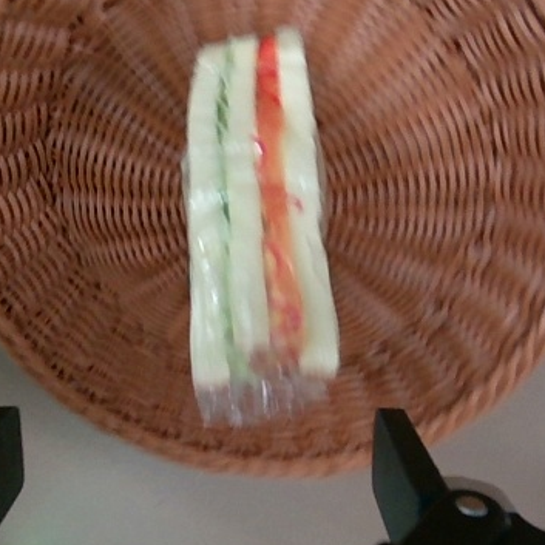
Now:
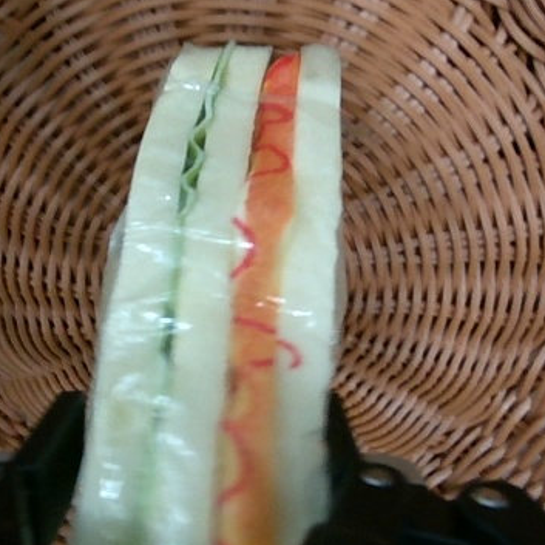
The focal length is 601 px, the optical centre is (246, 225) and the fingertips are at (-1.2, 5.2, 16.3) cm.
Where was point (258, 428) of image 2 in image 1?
[281, 245]
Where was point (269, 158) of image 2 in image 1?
[266, 100]
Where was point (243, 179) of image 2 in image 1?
[252, 115]
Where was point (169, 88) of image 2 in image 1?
[199, 74]
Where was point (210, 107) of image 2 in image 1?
[227, 80]
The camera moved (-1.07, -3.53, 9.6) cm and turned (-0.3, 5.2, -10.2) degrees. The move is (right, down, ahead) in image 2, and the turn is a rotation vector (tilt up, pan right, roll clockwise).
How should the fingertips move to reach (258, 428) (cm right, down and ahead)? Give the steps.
Same point in image 1: (281, 245)
Lens distortion: small
With the camera's turn undone = (281, 245) rotated by (0.3, -5.2, 10.2) degrees = (223, 243)
Parallax in y = 243 - 428 = -185 px
Pixels from centre = 243 - 225 = 18 px
Depth = (focal length * move down - pixels from centre * move ahead) / parallax = (601 * (-3.53) - 18 * 9.6) / (-185) = (-2121.53 - 172.8) / (-185) = -2294.33 / (-185) = 12.4 cm
Right of the camera = (x - centre x) * depth / focal length = (258 - 246) * 12.4 / 601 = 0.2 cm
Down from the camera = (y - centre y) * depth / focal length = (428 - 225) * 12.4 / 601 = 4.2 cm
From the fingertips = (right, down, depth) - fingertips = (0.2, 4.2, 12.4) - (-1.2, 5.2, 16.3) = (1.4, -1.0, -3.9) cm
Between the fingers? maybe
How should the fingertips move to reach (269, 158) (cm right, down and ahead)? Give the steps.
Same point in image 1: (266, 100)
Lens distortion: small
With the camera's turn undone = (266, 100) rotated by (0.3, -5.2, 10.2) degrees = (234, 97)
Parallax in y = 97 - 158 = -61 px
Pixels from centre = 97 - 225 = -128 px
Depth = (focal length * move down - pixels from centre * move ahead) / parallax = (601 * (-3.53) - (-128) * 9.6) / (-61) = (-2121.53 - (-1228.8)) / (-61) = -892.73 / (-61) = 14.6 cm
Right of the camera = (x - centre x) * depth / focal length = (269 - 246) * 14.6 / 601 = 0.6 cm
Down from the camera = (y - centre y) * depth / focal length = (158 - 225) * 14.6 / 601 = -1.6 cm
From the fingertips = (right, down, depth) - fingertips = (0.6, -1.6, 14.6) - (-1.2, 5.2, 16.3) = (1.8, -6.8, -1.7) cm
Between the fingers? no
